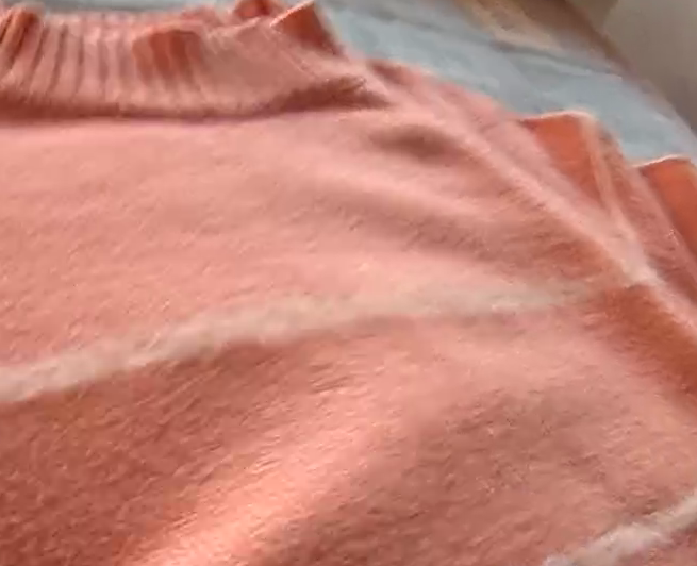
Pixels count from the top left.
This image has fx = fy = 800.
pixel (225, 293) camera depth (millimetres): 209
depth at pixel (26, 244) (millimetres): 195
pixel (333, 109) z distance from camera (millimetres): 303
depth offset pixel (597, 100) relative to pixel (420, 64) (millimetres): 109
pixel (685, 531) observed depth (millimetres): 233
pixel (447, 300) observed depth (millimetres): 251
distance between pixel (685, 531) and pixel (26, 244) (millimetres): 217
